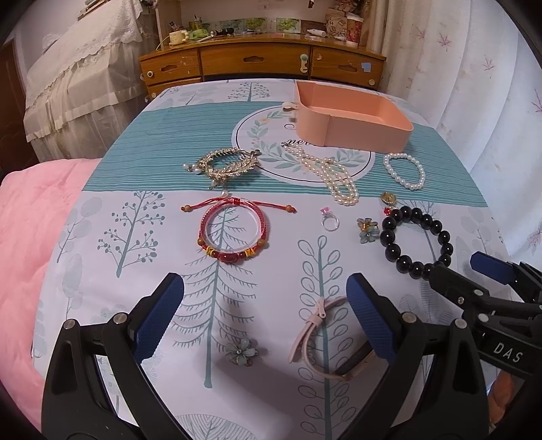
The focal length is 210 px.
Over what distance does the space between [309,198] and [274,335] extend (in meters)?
0.14

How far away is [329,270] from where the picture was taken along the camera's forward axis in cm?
16.4

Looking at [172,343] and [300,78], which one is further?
[300,78]

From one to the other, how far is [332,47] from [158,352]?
1.05 meters

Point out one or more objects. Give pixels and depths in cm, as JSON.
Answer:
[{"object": "flower charm", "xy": [241, 351], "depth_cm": 11.7}]

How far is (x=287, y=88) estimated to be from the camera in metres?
0.40

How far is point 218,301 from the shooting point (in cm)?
15.0

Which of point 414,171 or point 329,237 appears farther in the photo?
point 414,171

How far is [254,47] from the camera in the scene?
69.3 centimetres

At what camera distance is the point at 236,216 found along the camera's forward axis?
198 millimetres

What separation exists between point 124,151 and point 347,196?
0.34 m

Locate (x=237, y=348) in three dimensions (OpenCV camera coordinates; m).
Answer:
(-0.020, 0.094, 0.122)

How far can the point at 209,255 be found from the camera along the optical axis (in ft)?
0.56

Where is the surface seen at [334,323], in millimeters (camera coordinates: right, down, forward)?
(53, 85, 137)

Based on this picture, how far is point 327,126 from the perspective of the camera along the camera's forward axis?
0.24 metres

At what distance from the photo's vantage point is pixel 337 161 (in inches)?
9.70

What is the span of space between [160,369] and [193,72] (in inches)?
42.56

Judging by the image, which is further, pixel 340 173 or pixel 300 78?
pixel 300 78
